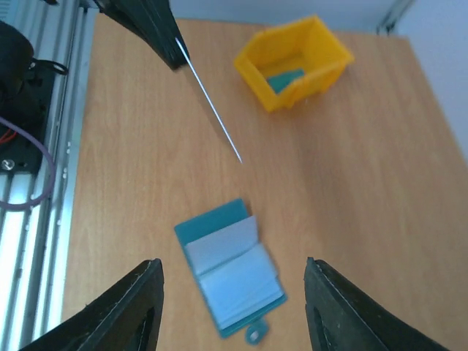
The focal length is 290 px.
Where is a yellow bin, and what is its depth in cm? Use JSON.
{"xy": [289, 62], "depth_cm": 57.9}
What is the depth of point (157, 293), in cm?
9.1
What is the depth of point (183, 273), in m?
0.387
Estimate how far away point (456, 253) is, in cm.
46.7
